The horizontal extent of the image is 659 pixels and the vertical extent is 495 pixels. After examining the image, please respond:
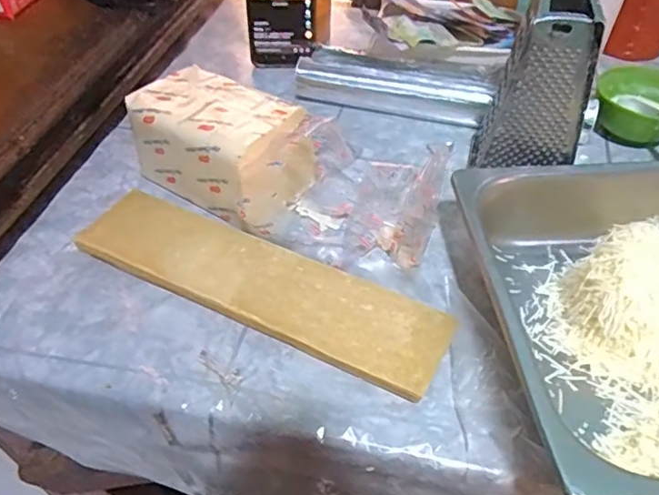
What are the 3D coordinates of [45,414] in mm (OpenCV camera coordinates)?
(-199, 117, 393)

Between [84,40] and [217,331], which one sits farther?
[84,40]

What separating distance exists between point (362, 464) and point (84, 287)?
248 mm

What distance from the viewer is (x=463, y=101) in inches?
22.40

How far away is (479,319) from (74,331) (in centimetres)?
28.5

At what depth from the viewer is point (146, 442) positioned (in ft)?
1.264

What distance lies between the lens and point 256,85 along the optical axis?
2.126 feet

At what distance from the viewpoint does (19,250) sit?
457 mm

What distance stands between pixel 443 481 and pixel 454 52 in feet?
1.404

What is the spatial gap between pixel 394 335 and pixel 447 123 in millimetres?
288

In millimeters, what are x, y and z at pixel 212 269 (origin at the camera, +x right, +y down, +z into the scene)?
(-88, 17, 425)

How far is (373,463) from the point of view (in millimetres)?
345

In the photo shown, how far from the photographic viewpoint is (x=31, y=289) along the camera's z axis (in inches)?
16.79

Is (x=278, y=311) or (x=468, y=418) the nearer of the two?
(x=468, y=418)

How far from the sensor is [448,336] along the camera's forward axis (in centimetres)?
38.3

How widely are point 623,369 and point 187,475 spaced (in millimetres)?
306

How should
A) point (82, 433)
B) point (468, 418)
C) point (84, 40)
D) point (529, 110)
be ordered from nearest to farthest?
point (468, 418) → point (82, 433) → point (529, 110) → point (84, 40)

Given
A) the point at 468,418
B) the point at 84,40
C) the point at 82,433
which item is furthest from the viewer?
the point at 84,40

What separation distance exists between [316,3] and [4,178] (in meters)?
0.393

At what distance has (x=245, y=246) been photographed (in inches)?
17.46

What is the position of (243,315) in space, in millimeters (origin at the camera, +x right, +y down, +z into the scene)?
(-61, 48, 393)

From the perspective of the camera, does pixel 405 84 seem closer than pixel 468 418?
No

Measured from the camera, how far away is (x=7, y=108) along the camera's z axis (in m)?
0.452
